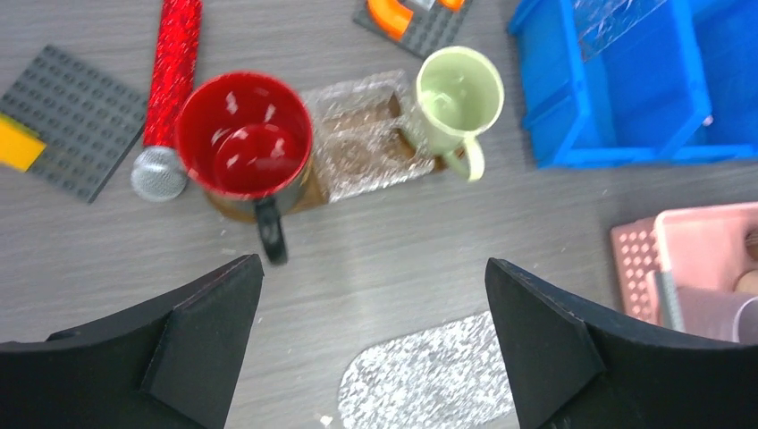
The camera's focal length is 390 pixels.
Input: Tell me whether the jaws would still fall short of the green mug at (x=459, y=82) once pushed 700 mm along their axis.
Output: no
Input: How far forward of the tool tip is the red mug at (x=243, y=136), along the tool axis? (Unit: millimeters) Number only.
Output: 235
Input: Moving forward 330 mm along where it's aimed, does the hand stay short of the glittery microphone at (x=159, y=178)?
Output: no
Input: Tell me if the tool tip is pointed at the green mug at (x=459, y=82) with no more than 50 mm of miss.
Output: no
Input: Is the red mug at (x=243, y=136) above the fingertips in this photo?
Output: yes
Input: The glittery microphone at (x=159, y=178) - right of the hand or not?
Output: no
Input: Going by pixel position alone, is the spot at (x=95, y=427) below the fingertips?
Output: yes
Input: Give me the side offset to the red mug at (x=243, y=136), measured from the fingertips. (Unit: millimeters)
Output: 135 left
